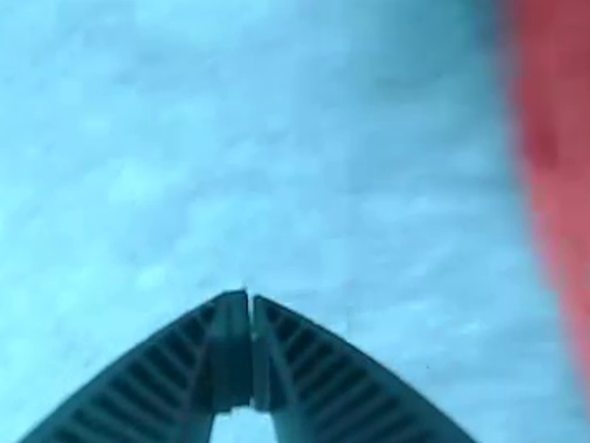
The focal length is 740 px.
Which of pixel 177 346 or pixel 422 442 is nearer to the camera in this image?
pixel 422 442

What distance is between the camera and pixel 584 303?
0.704 ft

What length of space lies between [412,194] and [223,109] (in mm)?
58

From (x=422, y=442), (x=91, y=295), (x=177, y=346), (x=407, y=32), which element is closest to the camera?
(x=422, y=442)

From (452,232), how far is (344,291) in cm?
3.5

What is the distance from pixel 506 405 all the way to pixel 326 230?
0.074 m

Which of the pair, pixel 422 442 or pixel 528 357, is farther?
pixel 528 357

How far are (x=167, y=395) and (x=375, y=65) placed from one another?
0.409ft

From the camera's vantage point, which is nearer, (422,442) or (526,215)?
(422,442)

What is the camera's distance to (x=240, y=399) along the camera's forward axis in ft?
0.404

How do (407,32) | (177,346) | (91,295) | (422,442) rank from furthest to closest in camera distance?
(91,295)
(407,32)
(177,346)
(422,442)

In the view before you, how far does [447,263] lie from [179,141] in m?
0.084

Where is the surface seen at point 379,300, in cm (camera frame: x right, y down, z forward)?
(2.5, 2.3, 21.9)

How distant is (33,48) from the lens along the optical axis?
0.209 m

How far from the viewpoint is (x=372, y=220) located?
0.213 m

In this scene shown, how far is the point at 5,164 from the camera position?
218 millimetres

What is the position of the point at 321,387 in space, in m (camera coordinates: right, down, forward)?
(0.004, 0.024, 0.108)

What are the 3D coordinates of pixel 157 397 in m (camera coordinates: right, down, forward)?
(-0.019, 0.024, 0.105)

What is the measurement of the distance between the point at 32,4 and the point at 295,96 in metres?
0.078

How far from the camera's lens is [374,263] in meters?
0.216

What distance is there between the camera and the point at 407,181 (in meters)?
0.210

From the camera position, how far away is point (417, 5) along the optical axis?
19.8cm

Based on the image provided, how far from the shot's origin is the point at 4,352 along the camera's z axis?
23.2cm
